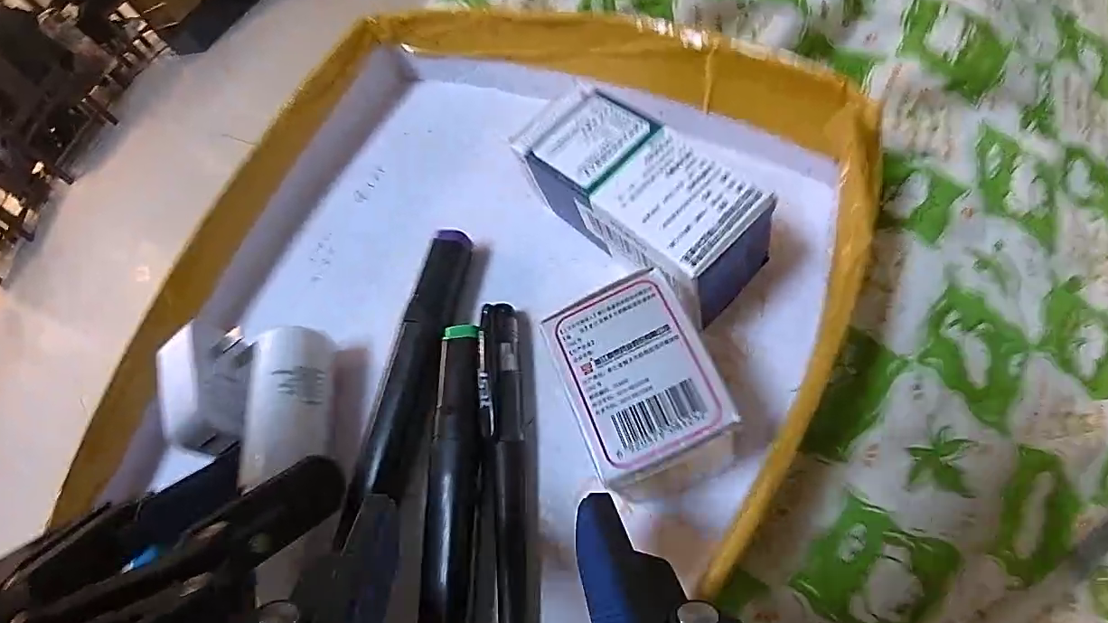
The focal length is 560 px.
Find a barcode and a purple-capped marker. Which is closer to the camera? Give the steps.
Barcode: pixel (657, 416), depth ~ 11.8 cm
Purple-capped marker: pixel (414, 349), depth ~ 17.6 cm
Depths: 11.8 < 17.6
Answer: barcode
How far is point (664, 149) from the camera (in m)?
0.138
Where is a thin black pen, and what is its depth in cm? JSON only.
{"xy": [511, 528], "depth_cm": 14.7}
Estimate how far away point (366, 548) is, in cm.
9.9
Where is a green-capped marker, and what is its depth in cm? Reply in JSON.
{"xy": [444, 539], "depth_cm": 15.0}
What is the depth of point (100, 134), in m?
2.235
